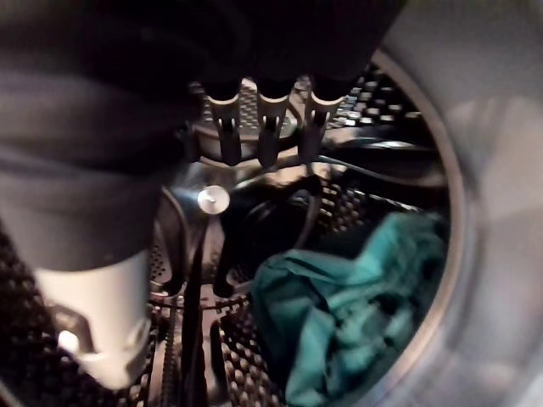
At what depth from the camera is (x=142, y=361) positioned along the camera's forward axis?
0.101 m

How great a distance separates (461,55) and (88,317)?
0.191m

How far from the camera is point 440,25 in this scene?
0.132 metres

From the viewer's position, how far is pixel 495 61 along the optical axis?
120 millimetres

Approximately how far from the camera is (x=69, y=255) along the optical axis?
0.065 meters

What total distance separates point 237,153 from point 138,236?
10.5 cm

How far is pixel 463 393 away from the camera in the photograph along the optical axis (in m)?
0.136

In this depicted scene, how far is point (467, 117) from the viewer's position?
0.143 meters

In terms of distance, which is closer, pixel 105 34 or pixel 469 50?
pixel 105 34

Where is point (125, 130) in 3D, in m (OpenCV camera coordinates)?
(-0.027, -0.017, 0.052)

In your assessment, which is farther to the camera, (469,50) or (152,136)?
(469,50)

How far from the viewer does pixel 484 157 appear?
0.141 m

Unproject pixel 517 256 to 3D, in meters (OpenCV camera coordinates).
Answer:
(0.122, 0.018, 0.128)

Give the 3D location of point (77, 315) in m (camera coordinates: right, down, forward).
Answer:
(-0.053, 0.027, 0.075)

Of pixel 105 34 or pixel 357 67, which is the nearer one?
pixel 105 34

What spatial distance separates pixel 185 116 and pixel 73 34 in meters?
0.024

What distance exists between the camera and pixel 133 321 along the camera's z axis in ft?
0.281

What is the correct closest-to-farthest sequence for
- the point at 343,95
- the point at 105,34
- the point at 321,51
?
the point at 105,34 → the point at 321,51 → the point at 343,95

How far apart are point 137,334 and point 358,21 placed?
11.0 centimetres

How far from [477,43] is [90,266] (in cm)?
17.9

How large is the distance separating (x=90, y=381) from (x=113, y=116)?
0.281 metres

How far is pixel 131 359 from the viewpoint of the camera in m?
0.093

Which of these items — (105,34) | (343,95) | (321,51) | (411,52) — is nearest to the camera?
(105,34)
